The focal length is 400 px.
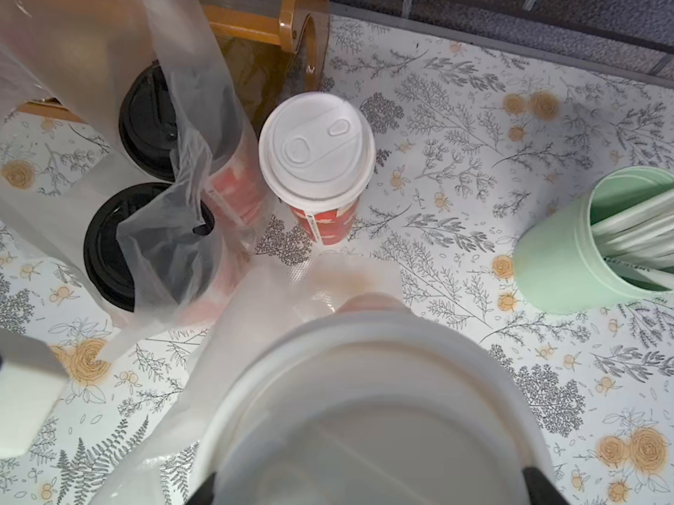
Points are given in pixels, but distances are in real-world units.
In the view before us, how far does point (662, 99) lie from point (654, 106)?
1.7 cm

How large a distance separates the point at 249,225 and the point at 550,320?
0.36 meters

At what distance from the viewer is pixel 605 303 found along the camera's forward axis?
13.97 inches

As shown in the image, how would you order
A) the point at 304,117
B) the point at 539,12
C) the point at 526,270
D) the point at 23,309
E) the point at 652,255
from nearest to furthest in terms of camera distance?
the point at 304,117 → the point at 652,255 → the point at 526,270 → the point at 23,309 → the point at 539,12

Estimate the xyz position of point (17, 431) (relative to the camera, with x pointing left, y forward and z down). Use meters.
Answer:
(0.099, 0.133, 0.052)

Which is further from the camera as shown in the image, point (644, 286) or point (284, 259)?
point (284, 259)

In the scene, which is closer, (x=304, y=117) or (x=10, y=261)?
(x=304, y=117)

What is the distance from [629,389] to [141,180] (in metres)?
0.53

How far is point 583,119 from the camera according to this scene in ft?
1.66

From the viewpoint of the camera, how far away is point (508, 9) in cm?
51.5

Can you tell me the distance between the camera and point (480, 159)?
49.5cm

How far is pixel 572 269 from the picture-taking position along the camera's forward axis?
1.137 ft

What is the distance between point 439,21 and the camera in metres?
0.56

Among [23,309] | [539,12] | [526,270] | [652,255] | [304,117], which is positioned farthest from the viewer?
[539,12]

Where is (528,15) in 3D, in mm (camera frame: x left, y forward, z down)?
(-251, 514, -287)

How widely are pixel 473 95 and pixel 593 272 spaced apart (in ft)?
0.93

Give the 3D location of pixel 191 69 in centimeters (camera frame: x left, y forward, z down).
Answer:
(8.5, 25.2, -10.2)

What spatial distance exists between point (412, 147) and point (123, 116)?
31.6 centimetres

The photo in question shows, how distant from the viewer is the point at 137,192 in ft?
0.95

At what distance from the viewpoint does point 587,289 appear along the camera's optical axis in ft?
1.13

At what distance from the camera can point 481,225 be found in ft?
1.56

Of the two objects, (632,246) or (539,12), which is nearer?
(632,246)

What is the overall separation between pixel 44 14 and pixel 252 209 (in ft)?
0.71
